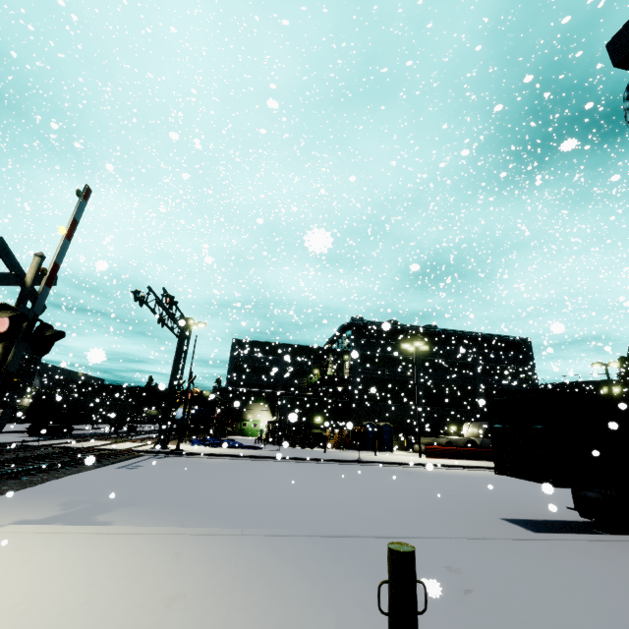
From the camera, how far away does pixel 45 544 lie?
497 cm

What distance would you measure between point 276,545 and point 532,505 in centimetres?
1099

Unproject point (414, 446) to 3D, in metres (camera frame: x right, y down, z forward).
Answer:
(11.14, 14.76, 35.12)

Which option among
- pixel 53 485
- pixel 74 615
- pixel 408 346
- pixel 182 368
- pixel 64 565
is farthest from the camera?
pixel 408 346

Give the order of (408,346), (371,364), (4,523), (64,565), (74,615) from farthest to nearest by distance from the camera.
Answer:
(371,364) > (408,346) > (4,523) > (64,565) > (74,615)

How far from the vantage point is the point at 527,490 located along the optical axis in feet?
48.5

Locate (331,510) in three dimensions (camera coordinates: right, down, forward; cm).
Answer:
(50, 570, 915)

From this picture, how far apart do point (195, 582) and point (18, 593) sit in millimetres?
1940

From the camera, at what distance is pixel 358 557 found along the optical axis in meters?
5.22

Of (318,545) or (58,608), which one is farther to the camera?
(318,545)

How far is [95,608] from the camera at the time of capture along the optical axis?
3438 mm

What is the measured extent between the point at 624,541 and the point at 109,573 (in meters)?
10.2

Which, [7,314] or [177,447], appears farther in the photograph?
[177,447]

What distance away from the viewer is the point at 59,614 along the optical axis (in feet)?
10.8

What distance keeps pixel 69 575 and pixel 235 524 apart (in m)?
3.90

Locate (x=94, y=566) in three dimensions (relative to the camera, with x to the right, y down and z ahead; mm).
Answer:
(-3053, 3504, 4371)

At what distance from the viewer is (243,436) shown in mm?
47656

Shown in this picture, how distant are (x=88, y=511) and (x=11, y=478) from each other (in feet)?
16.6

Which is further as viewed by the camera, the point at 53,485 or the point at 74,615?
the point at 53,485

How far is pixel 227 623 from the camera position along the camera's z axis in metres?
3.31

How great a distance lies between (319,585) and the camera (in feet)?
13.9

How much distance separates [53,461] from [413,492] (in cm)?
1583

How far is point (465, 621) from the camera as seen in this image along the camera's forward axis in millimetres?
3598
